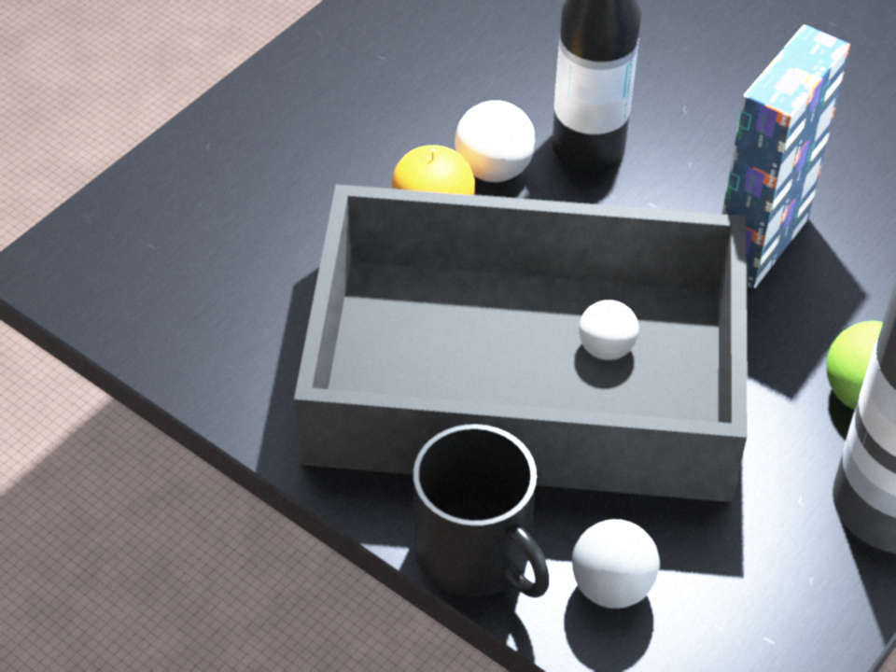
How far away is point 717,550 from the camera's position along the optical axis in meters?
1.21

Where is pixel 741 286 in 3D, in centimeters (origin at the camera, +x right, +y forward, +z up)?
(20.6, 126.0, 3.5)

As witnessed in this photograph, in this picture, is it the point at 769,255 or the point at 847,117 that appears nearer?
the point at 769,255

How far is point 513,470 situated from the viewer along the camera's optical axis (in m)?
1.18

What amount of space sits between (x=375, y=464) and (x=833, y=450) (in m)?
0.32

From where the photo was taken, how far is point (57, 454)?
1997 mm

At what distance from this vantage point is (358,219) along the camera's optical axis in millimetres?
1332

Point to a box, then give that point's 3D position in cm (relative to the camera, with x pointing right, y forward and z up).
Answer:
(783, 145), at (23.2, 124.1, 13.2)

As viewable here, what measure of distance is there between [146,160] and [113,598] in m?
0.61

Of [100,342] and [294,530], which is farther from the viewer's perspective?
[294,530]

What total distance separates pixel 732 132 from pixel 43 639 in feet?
2.92

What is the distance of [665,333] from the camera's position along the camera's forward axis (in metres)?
1.33

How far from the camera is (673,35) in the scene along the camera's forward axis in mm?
1541

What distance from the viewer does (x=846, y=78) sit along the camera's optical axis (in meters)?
1.51

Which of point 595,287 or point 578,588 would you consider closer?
point 578,588

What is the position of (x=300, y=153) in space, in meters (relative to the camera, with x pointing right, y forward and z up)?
(-0.119, 1.446, 0.147)

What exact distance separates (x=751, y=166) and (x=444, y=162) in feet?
0.77

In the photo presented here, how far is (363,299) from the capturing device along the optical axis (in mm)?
1344
